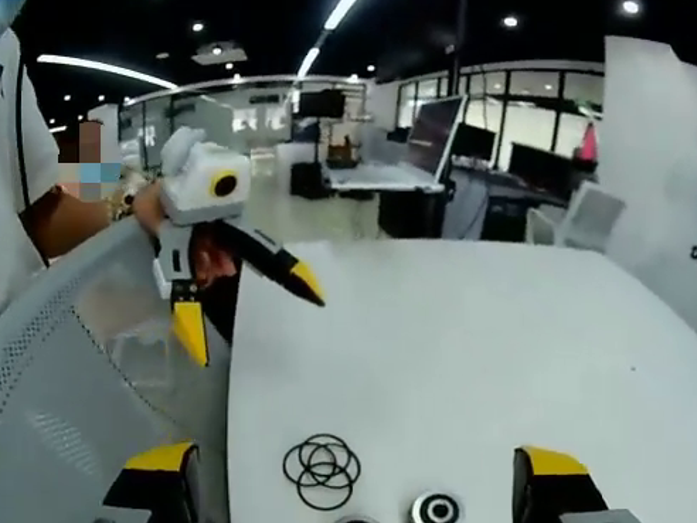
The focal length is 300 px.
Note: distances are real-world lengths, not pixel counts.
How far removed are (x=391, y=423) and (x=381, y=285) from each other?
0.25 metres

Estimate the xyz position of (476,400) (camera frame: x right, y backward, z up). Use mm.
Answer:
(136, -270, -143)

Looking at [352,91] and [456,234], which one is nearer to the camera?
[456,234]

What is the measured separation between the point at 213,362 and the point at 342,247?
14.17 inches

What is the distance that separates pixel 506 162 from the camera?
3.62m

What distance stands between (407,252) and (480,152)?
8.459 feet

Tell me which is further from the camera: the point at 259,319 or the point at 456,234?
the point at 456,234

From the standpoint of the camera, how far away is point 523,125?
3.18 meters

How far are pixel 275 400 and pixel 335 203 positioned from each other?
12.365ft

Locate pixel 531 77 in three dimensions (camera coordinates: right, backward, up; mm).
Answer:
(2304, -2811, 2513)

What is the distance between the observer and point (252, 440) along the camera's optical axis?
21.7 cm

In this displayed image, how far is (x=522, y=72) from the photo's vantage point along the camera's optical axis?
9.652ft

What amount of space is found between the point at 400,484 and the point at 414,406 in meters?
0.09

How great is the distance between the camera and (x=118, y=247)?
0.22 m

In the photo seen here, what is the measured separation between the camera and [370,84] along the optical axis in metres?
4.95

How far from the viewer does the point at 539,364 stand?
0.32 meters

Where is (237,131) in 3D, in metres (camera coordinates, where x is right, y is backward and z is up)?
(-2.049, -4.955, 2.486)

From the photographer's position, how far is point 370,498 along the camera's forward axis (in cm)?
17.7

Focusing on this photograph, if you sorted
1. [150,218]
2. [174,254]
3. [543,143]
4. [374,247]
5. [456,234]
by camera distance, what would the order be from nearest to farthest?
1. [174,254]
2. [150,218]
3. [374,247]
4. [456,234]
5. [543,143]

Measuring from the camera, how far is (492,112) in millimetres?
3686

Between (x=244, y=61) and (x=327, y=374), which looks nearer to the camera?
(x=327, y=374)

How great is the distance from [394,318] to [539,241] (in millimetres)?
1584

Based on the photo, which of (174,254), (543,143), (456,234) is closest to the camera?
(174,254)
